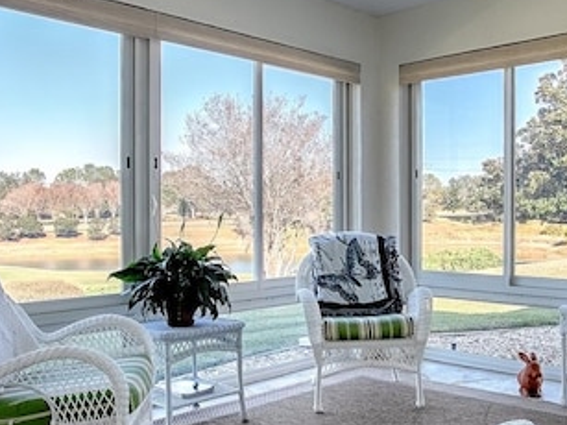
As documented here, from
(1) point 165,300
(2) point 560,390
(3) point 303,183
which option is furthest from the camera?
(3) point 303,183

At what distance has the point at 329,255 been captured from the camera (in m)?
4.07

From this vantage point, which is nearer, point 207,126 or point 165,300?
point 165,300

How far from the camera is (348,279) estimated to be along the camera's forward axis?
13.2ft

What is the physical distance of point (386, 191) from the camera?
5.05m

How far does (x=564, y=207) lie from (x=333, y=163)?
1699 mm

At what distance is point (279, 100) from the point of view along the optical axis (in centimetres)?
458

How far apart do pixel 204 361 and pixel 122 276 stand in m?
1.16

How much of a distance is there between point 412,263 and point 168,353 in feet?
7.77

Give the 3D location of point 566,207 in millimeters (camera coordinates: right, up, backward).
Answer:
(1820, 29, -4063)

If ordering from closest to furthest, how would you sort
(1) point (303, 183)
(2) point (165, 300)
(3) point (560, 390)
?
(2) point (165, 300) < (3) point (560, 390) < (1) point (303, 183)

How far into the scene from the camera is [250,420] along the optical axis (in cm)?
342

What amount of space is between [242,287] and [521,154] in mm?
2067

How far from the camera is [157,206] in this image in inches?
150

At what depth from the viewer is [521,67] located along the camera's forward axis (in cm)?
430

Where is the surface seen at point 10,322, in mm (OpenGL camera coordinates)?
(-1083, -443, -2699)

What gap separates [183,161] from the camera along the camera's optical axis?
13.2 ft

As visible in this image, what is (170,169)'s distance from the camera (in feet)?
12.9

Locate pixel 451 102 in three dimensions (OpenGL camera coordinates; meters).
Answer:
(1.24, 0.81, -4.75)

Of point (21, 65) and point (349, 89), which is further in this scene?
point (349, 89)

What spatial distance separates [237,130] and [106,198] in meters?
1.05

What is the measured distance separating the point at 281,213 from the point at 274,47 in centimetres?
111

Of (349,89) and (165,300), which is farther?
(349,89)
